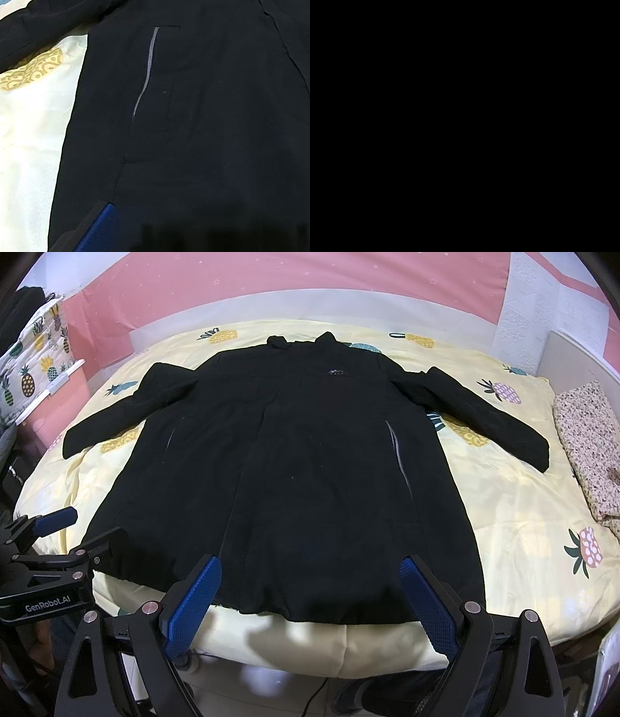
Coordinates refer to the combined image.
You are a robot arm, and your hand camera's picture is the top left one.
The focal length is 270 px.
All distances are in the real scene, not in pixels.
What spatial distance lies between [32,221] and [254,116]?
229mm

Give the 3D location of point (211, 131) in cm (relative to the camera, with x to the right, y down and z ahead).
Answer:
(4.6, 0.5, 22.2)

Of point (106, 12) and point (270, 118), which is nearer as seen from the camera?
point (270, 118)

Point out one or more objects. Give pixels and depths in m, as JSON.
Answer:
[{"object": "long black coat", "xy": [250, 95], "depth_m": 0.236}]

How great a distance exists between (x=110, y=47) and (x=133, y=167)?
158mm

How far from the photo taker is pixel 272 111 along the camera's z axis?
0.221 m

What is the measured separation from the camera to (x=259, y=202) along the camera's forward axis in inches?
6.90

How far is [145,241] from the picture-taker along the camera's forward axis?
18.2 centimetres

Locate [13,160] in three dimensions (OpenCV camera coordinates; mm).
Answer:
(-162, 37, 278)

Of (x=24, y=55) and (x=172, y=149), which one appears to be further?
(x=24, y=55)

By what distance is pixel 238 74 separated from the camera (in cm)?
25.6

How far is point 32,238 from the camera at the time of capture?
22.5cm

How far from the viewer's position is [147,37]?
0.314 meters

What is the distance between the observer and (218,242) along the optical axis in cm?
16.7

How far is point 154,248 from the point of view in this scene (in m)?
0.178

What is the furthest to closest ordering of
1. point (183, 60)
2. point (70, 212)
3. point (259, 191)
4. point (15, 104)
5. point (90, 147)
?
point (15, 104) → point (183, 60) → point (90, 147) → point (70, 212) → point (259, 191)

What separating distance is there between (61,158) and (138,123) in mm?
79

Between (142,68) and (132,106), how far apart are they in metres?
0.051
